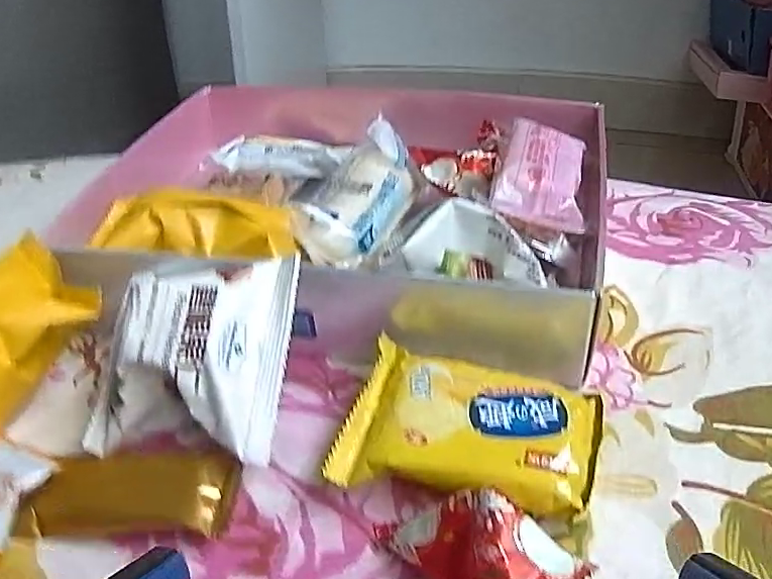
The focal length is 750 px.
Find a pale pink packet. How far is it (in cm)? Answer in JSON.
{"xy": [542, 163], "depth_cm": 32.5}
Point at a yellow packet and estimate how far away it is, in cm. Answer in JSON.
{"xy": [441, 422], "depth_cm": 25.2}
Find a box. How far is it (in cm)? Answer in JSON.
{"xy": [531, 331], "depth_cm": 28.1}
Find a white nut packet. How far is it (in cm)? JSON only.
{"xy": [217, 331], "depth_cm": 25.1}
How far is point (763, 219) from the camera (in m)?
0.400
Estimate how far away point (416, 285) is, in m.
0.276
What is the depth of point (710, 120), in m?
1.197
